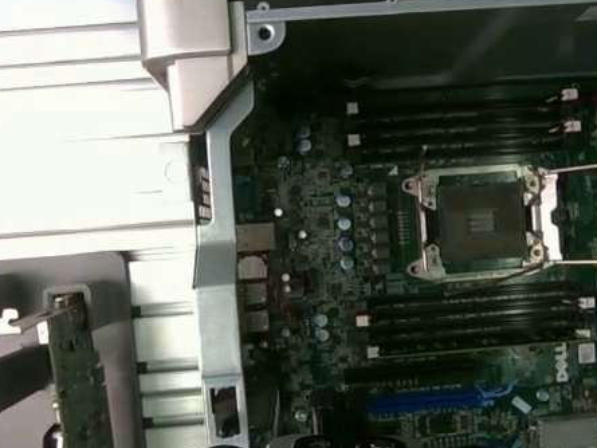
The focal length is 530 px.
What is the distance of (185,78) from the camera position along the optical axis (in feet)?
0.682

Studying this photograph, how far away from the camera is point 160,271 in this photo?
1.221 ft

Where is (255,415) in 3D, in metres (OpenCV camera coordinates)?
(-0.021, 0.095, 0.259)

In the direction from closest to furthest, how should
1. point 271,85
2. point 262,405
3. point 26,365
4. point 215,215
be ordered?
1. point 215,215
2. point 262,405
3. point 271,85
4. point 26,365

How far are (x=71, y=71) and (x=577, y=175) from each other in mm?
356

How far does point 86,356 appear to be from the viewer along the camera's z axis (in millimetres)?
325

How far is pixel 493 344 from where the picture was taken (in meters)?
0.347

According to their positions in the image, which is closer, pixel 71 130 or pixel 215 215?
pixel 215 215

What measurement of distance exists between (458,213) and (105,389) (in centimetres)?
26.3

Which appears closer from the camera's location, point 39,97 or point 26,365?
point 26,365

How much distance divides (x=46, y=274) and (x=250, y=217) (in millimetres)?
151

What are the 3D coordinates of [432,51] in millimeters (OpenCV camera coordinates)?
(72, -93, 285)

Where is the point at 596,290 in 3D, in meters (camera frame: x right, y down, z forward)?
(0.203, 0.045, 0.351)

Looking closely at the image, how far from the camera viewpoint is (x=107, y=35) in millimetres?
375

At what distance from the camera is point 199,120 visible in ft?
0.686

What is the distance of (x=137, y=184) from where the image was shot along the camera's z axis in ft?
1.225

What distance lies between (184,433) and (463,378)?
0.198 metres

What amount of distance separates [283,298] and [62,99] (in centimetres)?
20.8

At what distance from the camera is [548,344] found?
0.347 metres

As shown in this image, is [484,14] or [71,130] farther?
[71,130]

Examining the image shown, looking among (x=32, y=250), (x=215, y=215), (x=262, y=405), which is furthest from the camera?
(x=32, y=250)

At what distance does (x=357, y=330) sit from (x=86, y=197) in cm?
21.0

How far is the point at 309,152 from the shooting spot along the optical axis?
1.158 ft
